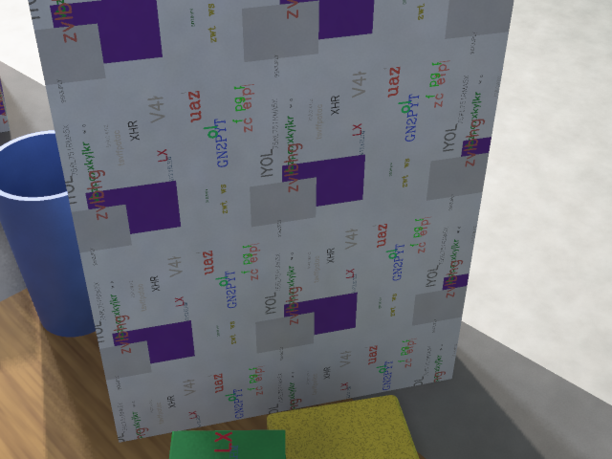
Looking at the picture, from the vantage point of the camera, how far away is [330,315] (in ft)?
1.520

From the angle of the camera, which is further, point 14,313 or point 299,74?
point 14,313

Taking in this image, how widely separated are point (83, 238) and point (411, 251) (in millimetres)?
161

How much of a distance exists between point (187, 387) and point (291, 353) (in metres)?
0.057

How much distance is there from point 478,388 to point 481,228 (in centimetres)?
129.1

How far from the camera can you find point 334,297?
456mm

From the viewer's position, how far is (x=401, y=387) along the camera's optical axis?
0.516 meters

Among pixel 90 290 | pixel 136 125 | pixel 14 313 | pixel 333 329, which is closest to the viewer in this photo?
pixel 136 125

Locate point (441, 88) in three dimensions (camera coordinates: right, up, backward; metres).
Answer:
(0.059, 0.062, -0.391)

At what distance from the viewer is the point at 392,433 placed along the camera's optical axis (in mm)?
443

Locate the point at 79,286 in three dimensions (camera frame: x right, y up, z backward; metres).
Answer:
(-0.131, -0.033, -0.519)

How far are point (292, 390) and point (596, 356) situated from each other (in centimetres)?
114.7

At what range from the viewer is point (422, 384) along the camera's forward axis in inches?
20.47

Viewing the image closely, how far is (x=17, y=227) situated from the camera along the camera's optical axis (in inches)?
19.07

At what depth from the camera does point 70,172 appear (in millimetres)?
372

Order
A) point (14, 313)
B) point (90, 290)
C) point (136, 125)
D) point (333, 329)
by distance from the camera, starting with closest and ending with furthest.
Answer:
point (136, 125), point (90, 290), point (333, 329), point (14, 313)

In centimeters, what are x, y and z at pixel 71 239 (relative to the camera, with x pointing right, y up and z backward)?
(-12.9, -0.6, -49.3)

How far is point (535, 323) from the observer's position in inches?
62.06

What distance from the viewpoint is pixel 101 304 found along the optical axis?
1.381ft

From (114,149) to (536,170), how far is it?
166.9cm

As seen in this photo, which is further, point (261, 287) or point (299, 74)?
point (261, 287)

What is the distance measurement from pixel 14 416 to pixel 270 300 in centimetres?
16.9
